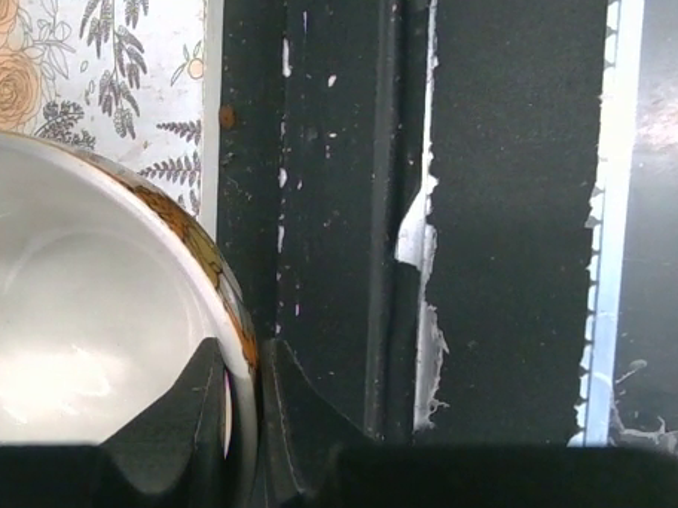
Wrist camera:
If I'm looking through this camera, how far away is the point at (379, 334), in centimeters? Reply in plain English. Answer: The z-distance from the camera to the point at (379, 334) is 26.1 cm.
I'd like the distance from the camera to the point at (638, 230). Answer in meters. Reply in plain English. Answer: Along the camera's viewing axis, the point at (638, 230) is 0.235 m out.
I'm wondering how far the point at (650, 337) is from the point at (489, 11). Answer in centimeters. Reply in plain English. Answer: The distance separating the point at (489, 11) and the point at (650, 337) is roughly 12.9 cm.
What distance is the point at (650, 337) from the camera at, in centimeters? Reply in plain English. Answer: The camera is separated from the point at (650, 337) by 23.7 cm.
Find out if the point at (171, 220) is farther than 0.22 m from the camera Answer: no
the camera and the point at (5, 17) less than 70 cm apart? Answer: yes
